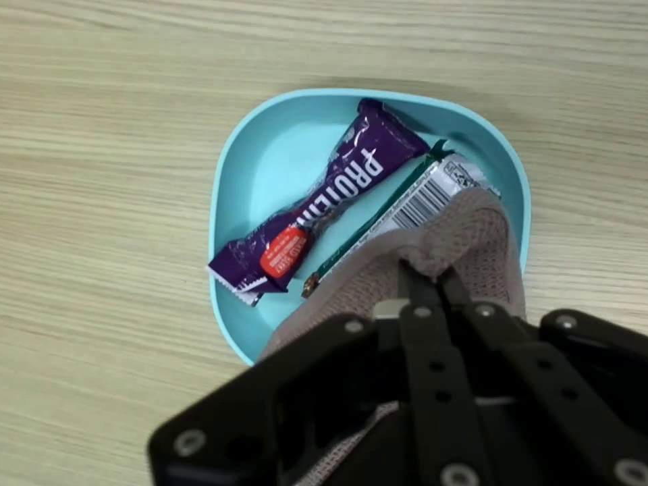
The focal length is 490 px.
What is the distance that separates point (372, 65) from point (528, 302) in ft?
0.57

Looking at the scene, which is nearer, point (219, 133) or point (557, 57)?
point (557, 57)

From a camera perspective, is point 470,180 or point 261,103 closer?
point 470,180

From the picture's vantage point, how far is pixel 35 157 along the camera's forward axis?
36.1cm

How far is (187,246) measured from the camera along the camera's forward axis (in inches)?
13.69

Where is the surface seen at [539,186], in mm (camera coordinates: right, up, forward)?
(128, 33, 288)

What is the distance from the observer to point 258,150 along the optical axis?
1.031ft

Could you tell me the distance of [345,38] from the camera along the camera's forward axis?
0.971 feet

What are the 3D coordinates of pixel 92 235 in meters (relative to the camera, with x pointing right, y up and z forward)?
(-0.168, 0.005, 0.363)

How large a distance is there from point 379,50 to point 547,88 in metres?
0.10

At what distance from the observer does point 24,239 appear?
377mm

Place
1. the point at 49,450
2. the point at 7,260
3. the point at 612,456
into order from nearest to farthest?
the point at 612,456
the point at 7,260
the point at 49,450

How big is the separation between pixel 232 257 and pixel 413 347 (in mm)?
217

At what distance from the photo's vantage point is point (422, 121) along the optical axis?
0.923ft

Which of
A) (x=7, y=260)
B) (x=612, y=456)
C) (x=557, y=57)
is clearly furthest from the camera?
(x=7, y=260)

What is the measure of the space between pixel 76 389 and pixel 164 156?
7.95 inches

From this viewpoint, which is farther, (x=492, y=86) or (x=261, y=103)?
(x=261, y=103)

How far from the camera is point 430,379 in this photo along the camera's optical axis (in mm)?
91

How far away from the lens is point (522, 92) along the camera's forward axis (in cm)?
28.0

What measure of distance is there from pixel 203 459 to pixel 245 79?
27.4 centimetres

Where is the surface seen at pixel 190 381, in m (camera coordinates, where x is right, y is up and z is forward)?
(-0.099, -0.103, 0.370)

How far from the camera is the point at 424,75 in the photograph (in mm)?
290

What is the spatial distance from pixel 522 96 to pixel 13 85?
0.34 meters
